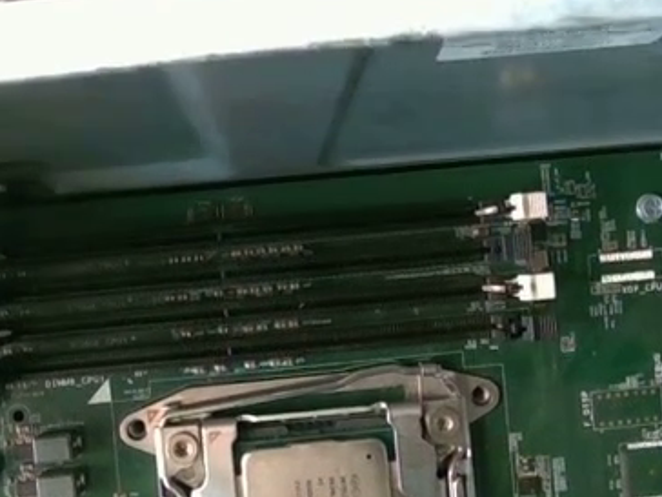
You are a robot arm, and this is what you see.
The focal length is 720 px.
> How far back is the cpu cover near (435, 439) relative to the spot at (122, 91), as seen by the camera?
approximately 82 mm
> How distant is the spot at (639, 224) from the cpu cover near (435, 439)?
approximately 82 mm
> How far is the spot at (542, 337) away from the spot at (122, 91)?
approximately 135 mm
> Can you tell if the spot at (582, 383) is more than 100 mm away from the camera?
yes
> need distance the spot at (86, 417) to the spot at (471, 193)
approximately 122 mm
